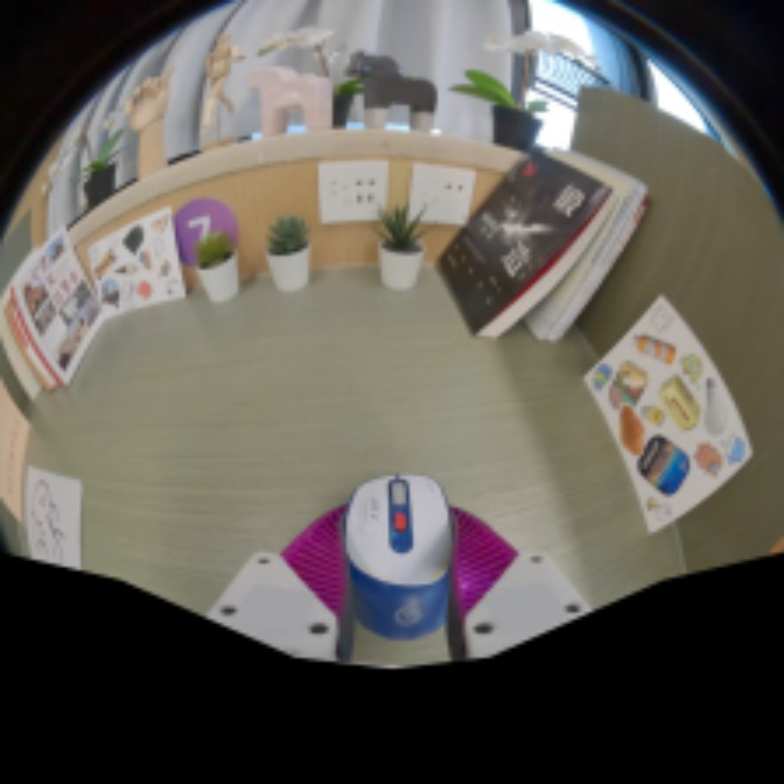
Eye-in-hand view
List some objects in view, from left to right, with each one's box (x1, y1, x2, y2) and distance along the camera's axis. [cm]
- purple round sign: [175, 200, 238, 266], 31.0 cm
- small potted succulent: [196, 231, 238, 301], 32.4 cm
- small potted succulent: [266, 217, 312, 290], 34.7 cm
- white wall socket: [318, 161, 388, 224], 33.1 cm
- small potted succulent: [378, 203, 424, 290], 35.2 cm
- white wall socket: [410, 164, 476, 224], 35.0 cm
- black book: [438, 150, 612, 336], 29.0 cm
- white book: [525, 150, 648, 340], 31.6 cm

